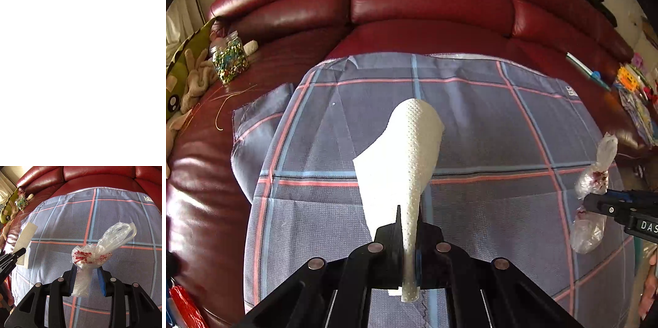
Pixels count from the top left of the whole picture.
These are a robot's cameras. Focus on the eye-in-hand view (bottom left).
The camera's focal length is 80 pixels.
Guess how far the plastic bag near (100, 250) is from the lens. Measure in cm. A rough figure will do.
10 cm

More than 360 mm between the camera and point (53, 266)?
nope

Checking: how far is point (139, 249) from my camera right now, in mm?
132 mm

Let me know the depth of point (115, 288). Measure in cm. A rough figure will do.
6 cm

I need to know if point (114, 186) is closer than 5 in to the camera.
nope

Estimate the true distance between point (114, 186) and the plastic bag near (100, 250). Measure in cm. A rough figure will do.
46 cm

